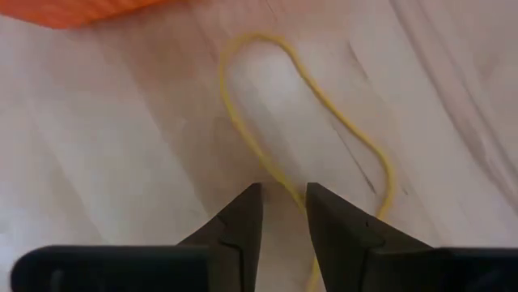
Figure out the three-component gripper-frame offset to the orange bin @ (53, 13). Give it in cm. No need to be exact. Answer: left 8 centimetres, up 7 centimetres, forward 1 centimetre
